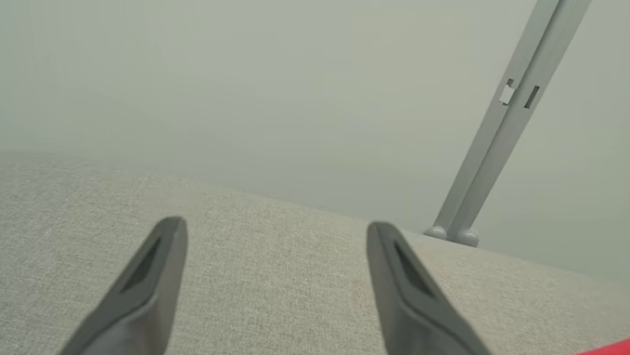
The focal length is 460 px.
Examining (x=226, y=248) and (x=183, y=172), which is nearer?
(x=226, y=248)

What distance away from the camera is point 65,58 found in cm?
60.8

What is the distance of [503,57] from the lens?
26.42 inches

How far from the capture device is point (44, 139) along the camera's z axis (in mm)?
650

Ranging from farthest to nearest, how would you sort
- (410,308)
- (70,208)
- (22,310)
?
(70,208)
(22,310)
(410,308)

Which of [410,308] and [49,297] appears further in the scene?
[49,297]

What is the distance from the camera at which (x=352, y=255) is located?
0.378 m

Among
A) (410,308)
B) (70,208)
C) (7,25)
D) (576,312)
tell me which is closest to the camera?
(410,308)

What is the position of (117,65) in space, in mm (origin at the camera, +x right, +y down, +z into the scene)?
(-277, -159, 619)

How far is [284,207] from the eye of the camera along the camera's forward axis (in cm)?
42.6

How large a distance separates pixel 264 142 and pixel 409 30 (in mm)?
253

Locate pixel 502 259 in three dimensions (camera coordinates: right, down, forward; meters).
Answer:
(0.183, 0.081, 0.458)

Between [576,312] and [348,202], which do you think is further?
[348,202]

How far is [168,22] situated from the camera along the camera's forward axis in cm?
60.5

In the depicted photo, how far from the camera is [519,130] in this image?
2.353ft

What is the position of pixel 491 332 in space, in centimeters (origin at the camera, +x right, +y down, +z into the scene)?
(12.7, 11.2, 33.2)

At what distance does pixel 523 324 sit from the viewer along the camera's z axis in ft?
1.154

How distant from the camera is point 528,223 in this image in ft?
2.572

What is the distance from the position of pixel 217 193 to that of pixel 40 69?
0.395 m

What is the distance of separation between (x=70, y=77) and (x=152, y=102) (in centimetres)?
12.0

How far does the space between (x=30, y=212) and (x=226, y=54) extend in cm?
38.4

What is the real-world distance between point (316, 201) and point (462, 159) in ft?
0.762

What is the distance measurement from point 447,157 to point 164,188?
18.57 inches
